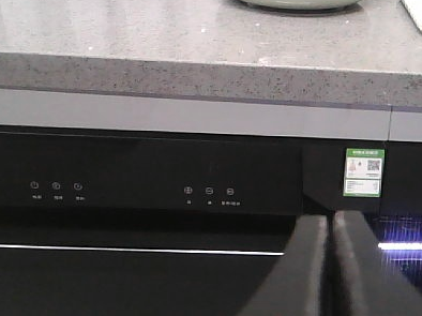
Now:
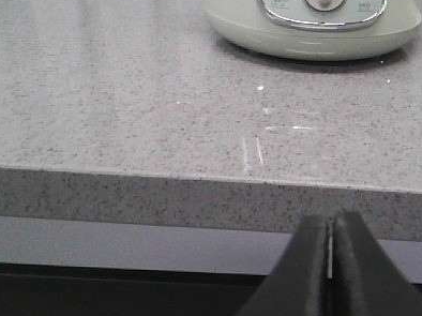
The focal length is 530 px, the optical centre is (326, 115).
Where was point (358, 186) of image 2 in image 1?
[320, 68]
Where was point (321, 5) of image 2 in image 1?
out of view
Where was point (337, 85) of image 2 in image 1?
[311, 23]
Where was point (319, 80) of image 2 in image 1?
[298, 21]
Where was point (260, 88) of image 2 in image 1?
[257, 24]
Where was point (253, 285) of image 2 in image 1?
[256, 141]
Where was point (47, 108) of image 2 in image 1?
[118, 32]
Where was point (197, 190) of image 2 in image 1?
[221, 71]
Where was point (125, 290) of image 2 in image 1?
[174, 145]
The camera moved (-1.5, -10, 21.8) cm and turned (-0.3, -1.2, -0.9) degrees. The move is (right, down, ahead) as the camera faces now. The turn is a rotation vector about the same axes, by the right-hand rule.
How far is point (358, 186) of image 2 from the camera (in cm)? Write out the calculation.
Same point in image 1: (320, 68)
Lens distortion: small
Without the rotation = (320, 68) rotated by (0.3, 1.2, 0.9) degrees = (332, 65)
Shift in y = 65 - 186 = -121 px
Pixels from centre = 65 - 115 = -50 px
Depth = (focal length × move down - pixels from centre × move ahead) / shift = (530 × (-10) - (-50) × 21.8) / (-121) = (-5300 - (-1090)) / (-121) = -4210 / (-121) = 34.8 cm
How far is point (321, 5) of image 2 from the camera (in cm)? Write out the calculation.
Same point in image 1: out of view, so can't triangulate
Depth ≈ 47.8 cm
